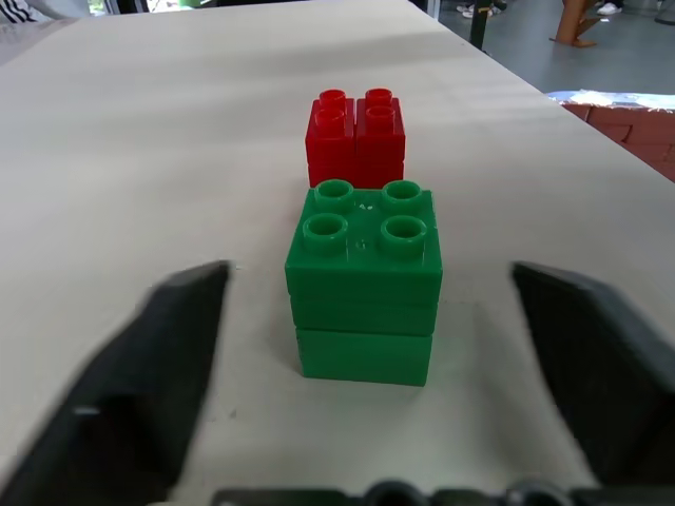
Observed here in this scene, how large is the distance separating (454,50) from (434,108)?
0.388 ft

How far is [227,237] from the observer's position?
15.0 centimetres

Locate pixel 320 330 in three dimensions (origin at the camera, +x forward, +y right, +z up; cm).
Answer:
(9.0, -0.3, -1.6)

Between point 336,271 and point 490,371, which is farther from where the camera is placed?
point 490,371

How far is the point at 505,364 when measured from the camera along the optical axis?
0.103 metres

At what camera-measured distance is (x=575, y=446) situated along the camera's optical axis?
0.083 meters

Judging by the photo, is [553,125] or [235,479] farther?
[553,125]

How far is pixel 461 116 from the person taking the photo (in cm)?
22.3

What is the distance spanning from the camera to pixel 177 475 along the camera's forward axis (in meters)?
0.073

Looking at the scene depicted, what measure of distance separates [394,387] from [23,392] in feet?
0.302

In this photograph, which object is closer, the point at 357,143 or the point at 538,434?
the point at 538,434

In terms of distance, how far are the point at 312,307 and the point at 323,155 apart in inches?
2.36

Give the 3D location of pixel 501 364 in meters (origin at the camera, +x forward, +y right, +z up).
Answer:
(0.103, 0.042, -0.027)

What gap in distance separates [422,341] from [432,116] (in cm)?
16.8

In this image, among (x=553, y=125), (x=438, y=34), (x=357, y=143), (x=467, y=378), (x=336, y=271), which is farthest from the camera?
(x=438, y=34)

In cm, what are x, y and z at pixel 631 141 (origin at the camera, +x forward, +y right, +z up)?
(94.3, 68.6, 26.2)

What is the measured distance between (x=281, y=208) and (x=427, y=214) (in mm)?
83

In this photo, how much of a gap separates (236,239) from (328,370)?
67 mm

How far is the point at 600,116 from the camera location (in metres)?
0.919

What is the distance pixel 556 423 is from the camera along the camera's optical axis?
0.089m

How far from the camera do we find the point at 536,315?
9.3 centimetres

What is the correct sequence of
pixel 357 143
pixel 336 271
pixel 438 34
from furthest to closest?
pixel 438 34 → pixel 357 143 → pixel 336 271

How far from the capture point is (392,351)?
0.305 feet
